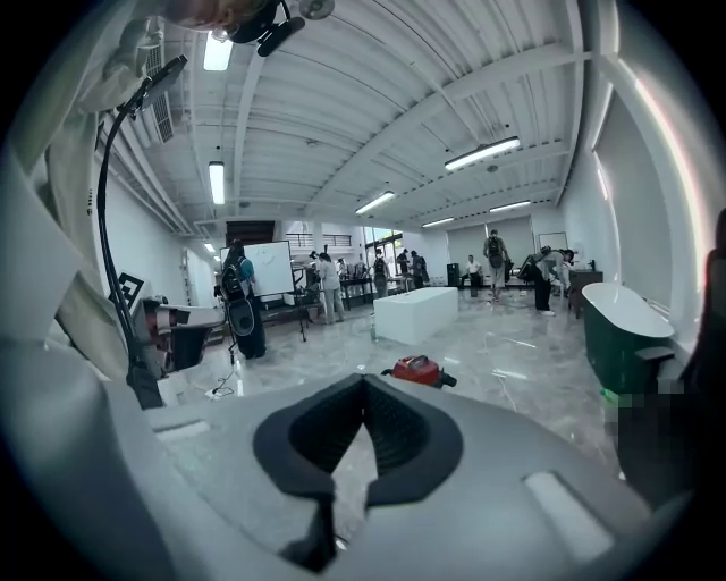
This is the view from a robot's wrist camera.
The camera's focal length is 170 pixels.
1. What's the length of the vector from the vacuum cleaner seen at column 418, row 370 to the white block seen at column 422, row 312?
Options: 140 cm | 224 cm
140 cm
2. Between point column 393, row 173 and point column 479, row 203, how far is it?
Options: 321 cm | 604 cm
321 cm
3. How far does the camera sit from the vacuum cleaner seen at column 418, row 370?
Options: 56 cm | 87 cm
87 cm
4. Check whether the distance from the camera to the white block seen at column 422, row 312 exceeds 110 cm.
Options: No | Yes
Yes
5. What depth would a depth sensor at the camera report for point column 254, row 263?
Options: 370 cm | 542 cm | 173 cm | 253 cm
253 cm
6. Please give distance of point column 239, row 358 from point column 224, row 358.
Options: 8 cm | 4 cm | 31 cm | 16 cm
31 cm
